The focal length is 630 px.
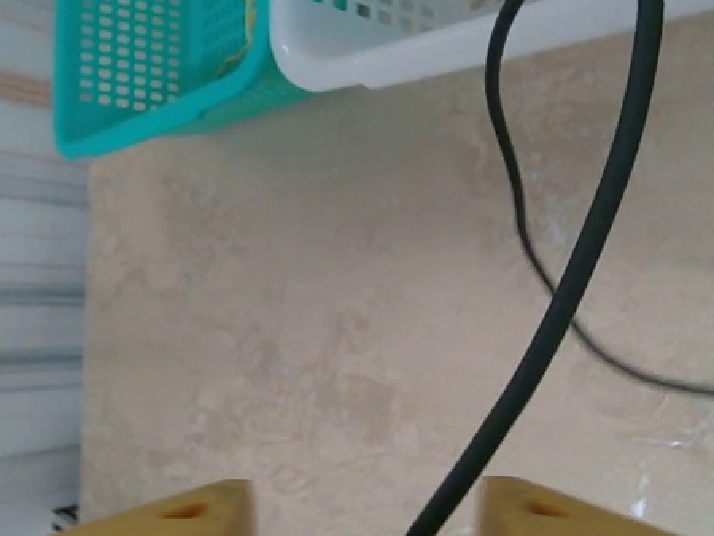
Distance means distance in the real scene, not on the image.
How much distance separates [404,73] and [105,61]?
33.8cm

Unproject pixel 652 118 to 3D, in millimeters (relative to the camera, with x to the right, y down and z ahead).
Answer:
(134, -67, 282)

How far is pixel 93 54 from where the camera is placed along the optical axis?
1.600ft

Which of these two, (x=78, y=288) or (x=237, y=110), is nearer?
(x=237, y=110)

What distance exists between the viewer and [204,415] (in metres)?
0.515

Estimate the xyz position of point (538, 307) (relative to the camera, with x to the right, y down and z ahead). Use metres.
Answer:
(0.092, 0.020, 0.316)

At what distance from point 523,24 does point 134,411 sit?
0.517 meters

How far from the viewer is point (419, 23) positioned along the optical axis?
330 mm

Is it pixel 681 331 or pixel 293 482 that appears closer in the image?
pixel 681 331

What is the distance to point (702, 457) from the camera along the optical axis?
0.262m

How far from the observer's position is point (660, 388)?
0.274 metres

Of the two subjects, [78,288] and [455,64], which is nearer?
[455,64]

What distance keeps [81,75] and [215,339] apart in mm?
228

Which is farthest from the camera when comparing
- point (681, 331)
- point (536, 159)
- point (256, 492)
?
point (256, 492)

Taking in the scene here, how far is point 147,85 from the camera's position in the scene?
1.677 ft

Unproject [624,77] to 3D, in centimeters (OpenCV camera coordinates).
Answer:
(12.5, -8.9, 29.1)

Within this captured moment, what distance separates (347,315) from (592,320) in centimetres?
16.2

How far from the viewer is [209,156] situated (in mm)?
523

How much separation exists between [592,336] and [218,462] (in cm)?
32.5

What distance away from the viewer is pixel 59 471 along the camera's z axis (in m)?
0.724

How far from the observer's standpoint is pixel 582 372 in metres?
0.298

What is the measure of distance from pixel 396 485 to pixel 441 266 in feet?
0.444

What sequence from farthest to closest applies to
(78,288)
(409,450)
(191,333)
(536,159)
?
1. (78,288)
2. (191,333)
3. (409,450)
4. (536,159)
